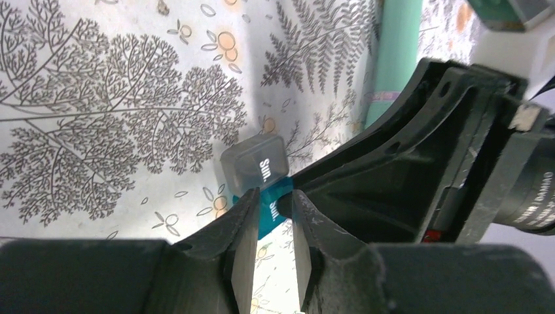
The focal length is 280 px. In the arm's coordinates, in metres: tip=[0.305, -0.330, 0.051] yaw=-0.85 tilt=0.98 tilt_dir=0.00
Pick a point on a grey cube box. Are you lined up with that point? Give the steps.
Grey cube box: pixel (255, 165)
Spot straight below the gripper: (230, 180)
Gap right in the image: about 0.002 m
Gap up in the image: about 0.014 m
Image right, in the arm's axes = (cos(yaw), sin(yaw)) = (cos(-0.85), sin(-0.85)) = (0.660, -0.751)
Image up, in the arm's axes = (-sin(yaw), cos(yaw)) = (0.751, 0.660)
Move = gap right * image right + gap up * image up = 0.002 * (0.660, -0.751) + 0.014 * (0.751, 0.660) = (0.012, 0.008) m
Goal = tip + move = (0.305, -0.330) + (0.012, 0.008) = (0.317, -0.322) m
Length of the move = sqrt(0.012^2 + 0.008^2) = 0.014 m
Lined up (within 0.02 m)? 0.014 < 0.02, so yes
